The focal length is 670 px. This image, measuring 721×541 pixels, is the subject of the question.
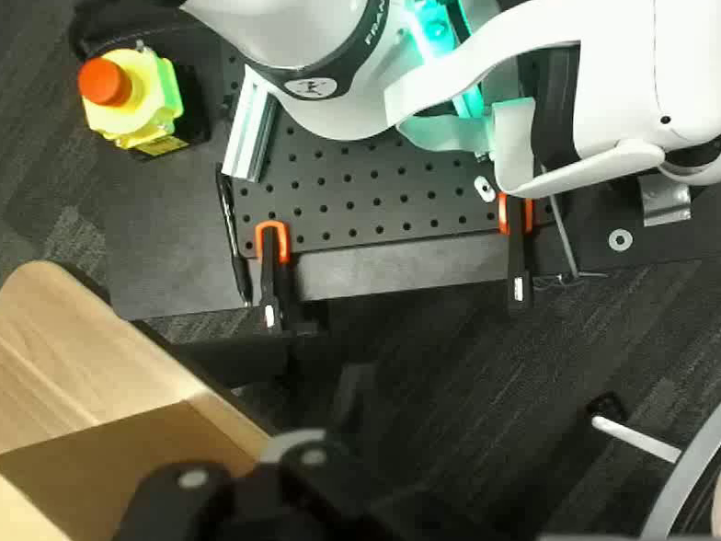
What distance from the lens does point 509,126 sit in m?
0.491

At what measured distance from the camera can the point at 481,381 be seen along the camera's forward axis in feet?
4.526

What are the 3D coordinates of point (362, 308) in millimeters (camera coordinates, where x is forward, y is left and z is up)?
(1454, -7, -83)

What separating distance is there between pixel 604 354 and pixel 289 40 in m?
1.079

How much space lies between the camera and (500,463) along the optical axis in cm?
136.0

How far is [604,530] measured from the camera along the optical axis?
1.295 metres

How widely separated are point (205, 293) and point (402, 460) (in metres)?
0.862

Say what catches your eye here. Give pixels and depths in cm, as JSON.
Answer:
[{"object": "emergency stop", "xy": [131, 95], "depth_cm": 62.7}, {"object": "headset", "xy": [660, 63], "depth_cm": 36.2}]

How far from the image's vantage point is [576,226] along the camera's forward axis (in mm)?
584

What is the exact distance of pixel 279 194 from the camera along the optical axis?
654 millimetres

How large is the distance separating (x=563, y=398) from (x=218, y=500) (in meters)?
1.323

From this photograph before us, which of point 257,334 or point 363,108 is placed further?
point 257,334

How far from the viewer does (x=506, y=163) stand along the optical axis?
48.4cm

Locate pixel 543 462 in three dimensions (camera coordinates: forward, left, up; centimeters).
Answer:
(133.7, -37.4, -39.3)

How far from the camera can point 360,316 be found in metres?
1.454

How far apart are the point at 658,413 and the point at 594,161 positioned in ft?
3.412

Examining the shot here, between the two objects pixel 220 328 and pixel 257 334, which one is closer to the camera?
pixel 257 334

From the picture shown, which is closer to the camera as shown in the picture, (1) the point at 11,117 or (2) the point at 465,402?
(2) the point at 465,402
